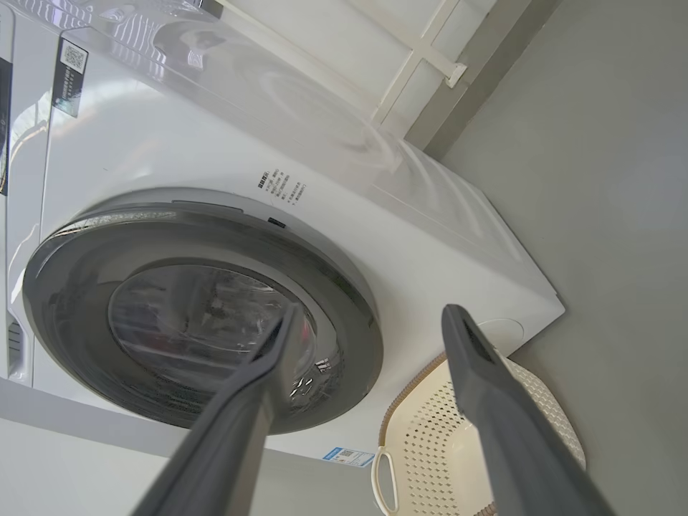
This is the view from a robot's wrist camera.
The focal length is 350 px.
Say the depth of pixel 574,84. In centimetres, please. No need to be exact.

69 cm

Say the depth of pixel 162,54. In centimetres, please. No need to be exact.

37 cm

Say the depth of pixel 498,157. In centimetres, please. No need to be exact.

83 cm

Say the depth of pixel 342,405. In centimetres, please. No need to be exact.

59 cm

